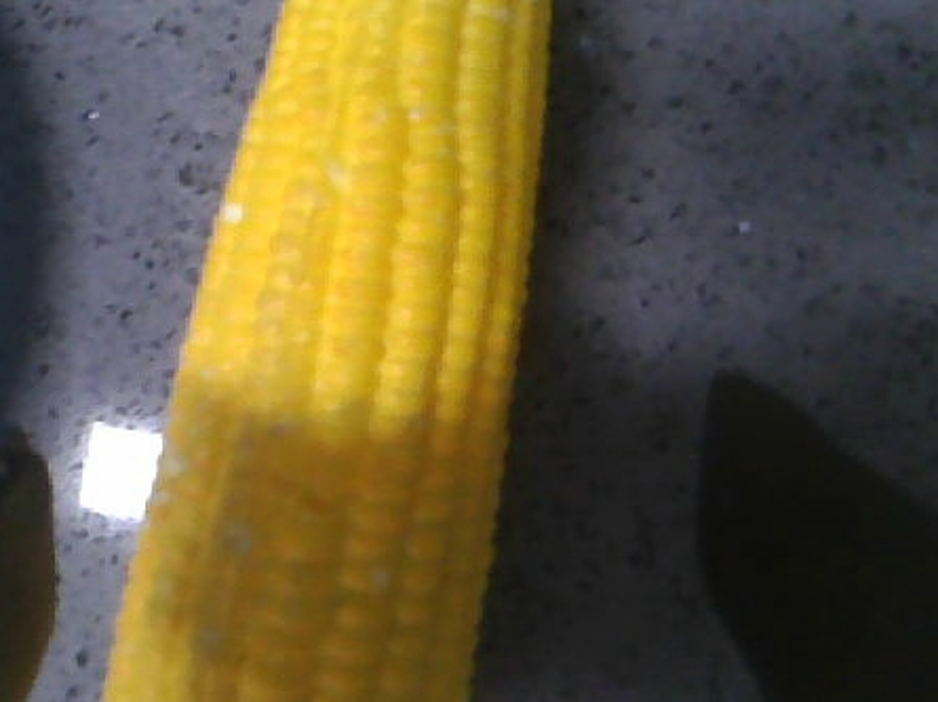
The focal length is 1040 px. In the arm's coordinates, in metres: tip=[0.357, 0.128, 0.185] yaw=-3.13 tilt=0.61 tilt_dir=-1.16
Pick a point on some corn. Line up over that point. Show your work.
Corn: at (306, 593)
Spot straight below the gripper: (432, 484)
Offset right in the image ≈ -0.016 m
Offset up in the image ≈ -0.013 m
Image right, in the arm's axes = (cos(yaw), sin(yaw)) = (cos(-3.13), sin(-3.13)) = (-1.000, -0.012)
Image up, in the arm's axes = (-sin(yaw), cos(yaw)) = (0.012, -1.000)
Move = offset right × image right + offset up × image up = -0.016 × (-1.000, -0.012) + (-0.013) × (0.012, -1.000) = (0.016, 0.013) m
Target = tip + move = (0.357, 0.128) + (0.016, 0.013) = (0.373, 0.141) m
Length of the move = √(0.016² + 0.013²) = 0.021 m
Lined up before the move (within 0.02 m)? 0.021 ≥ 0.02, so no
